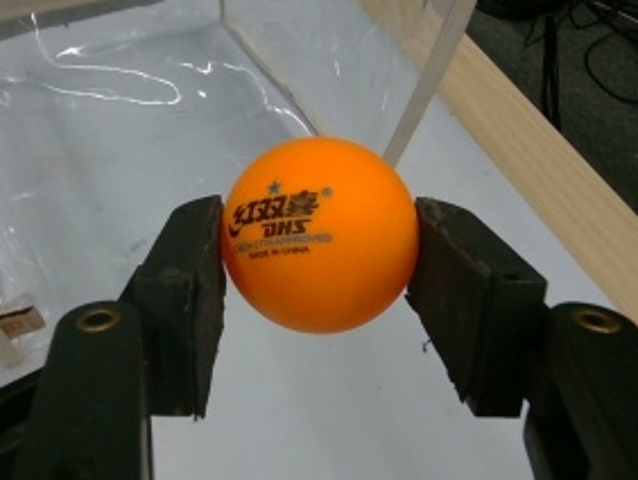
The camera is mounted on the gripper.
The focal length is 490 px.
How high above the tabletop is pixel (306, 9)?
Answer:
0.0 cm
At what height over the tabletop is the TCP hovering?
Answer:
19.1 cm
